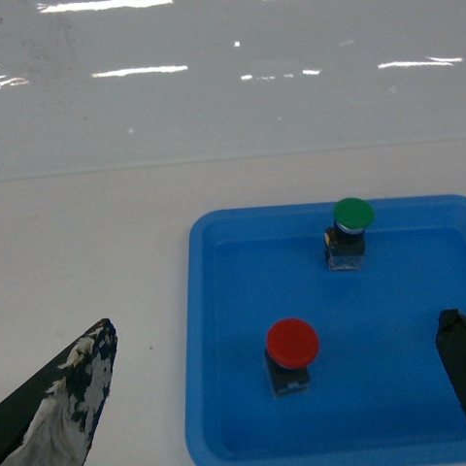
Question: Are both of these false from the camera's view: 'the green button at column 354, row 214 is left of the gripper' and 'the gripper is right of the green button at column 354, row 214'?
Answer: yes

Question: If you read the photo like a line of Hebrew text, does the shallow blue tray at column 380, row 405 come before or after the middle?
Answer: before

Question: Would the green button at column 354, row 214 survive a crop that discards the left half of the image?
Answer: yes

